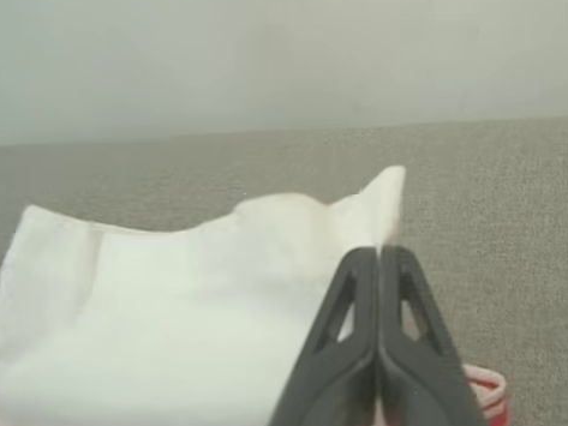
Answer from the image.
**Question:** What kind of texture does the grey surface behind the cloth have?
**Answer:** Fine, speckled, fabric-like weave

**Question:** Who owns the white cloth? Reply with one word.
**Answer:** Unknown

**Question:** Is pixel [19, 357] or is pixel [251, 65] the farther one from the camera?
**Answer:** pixel [251, 65]

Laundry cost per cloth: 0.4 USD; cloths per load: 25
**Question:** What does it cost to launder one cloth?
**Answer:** 0.4 USD

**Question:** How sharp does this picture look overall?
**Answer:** The picture is rather soft and blurry, with little fine detail on the white cloth.

